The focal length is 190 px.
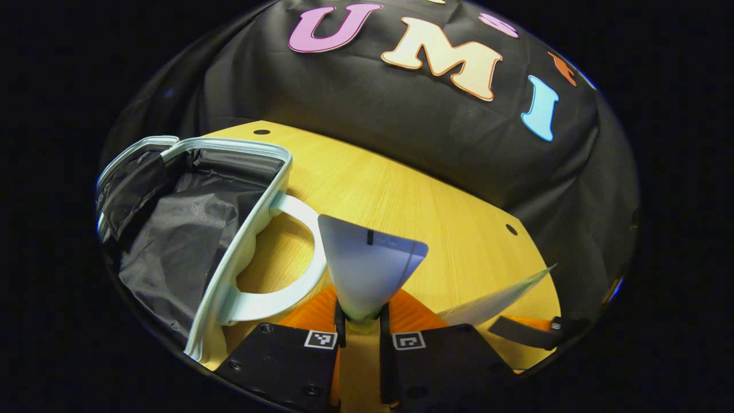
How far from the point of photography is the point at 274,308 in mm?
102

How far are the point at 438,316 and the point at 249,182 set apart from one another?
0.949 feet

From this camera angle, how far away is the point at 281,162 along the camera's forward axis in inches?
8.93

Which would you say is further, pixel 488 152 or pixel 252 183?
pixel 488 152

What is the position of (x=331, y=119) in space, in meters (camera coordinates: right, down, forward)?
(-0.108, -0.322, 0.505)

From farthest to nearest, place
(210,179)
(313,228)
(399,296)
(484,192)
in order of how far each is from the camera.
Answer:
1. (484,192)
2. (210,179)
3. (313,228)
4. (399,296)

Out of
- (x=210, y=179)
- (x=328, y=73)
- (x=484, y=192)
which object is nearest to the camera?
(x=210, y=179)

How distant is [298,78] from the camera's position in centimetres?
42.1

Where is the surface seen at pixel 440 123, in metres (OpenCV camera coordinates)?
(0.209, -0.276, 0.430)

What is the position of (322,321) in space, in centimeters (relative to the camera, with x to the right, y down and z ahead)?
(-2.4, 7.0, 8.2)

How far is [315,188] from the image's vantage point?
0.992 feet

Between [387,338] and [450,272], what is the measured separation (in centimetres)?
19.7

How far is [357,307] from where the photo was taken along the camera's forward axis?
3.42 inches

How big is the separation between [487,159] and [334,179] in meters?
0.455

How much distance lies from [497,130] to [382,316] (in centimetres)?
58.5

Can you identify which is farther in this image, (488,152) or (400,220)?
(488,152)

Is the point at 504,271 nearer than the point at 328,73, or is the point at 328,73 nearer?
the point at 504,271

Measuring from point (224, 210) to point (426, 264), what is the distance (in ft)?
0.899

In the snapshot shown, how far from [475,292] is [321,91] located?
668 mm

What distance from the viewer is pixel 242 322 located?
0.102 metres

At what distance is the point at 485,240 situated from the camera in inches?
12.92

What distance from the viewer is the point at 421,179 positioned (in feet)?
1.575

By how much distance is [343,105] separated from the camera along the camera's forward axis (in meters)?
0.463
